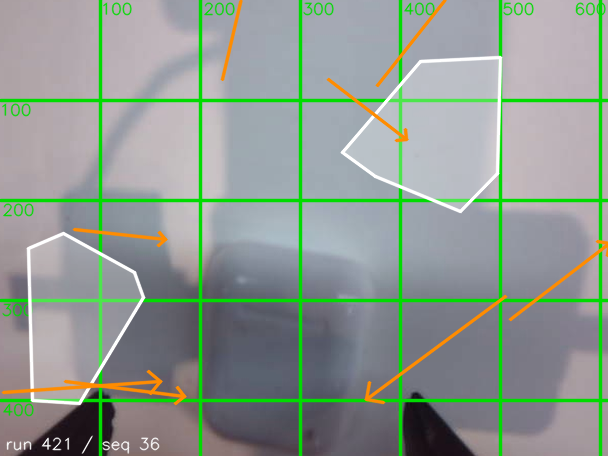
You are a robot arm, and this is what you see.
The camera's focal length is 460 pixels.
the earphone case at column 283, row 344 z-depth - 123 mm
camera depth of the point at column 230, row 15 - 120 mm
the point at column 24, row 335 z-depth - 147 mm
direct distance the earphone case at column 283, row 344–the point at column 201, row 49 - 80 mm
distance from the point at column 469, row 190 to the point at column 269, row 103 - 58 mm
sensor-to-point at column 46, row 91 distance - 129 mm
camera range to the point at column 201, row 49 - 123 mm
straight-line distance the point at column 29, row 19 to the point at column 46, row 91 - 19 mm
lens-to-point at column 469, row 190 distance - 123 mm
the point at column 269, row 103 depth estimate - 124 mm
